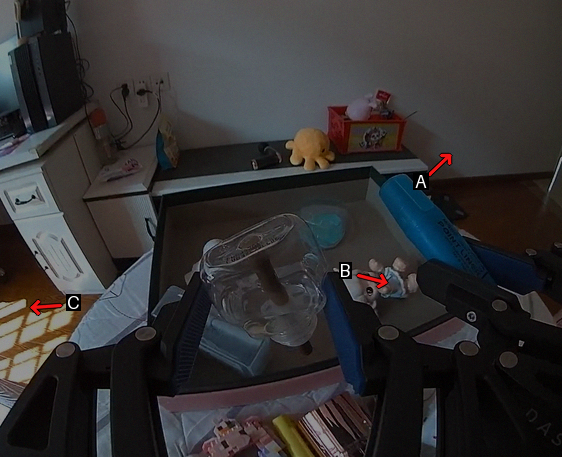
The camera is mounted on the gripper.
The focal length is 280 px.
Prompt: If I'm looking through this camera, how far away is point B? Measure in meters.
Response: Approximately 0.235 m.

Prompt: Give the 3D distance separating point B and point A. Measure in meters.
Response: Approximately 1.774 m.

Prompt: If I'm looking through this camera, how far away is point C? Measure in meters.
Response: Approximately 0.963 m.

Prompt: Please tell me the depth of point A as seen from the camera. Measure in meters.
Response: Approximately 1.587 m.

